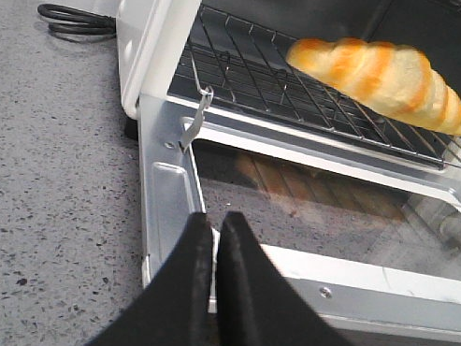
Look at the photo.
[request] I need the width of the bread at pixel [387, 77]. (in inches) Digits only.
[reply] 2.0
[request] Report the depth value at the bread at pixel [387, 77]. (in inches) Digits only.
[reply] 13.2
